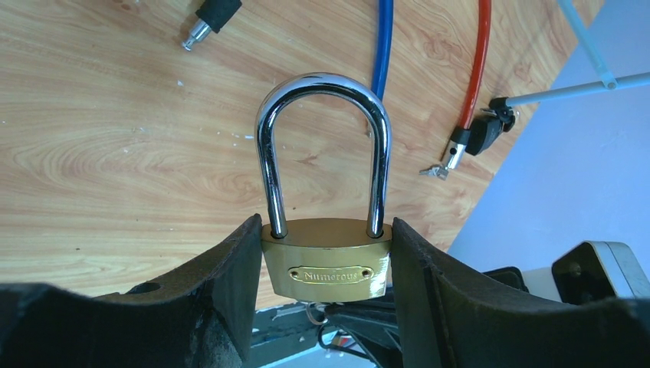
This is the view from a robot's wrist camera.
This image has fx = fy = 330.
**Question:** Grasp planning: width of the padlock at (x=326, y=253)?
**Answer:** 48 mm

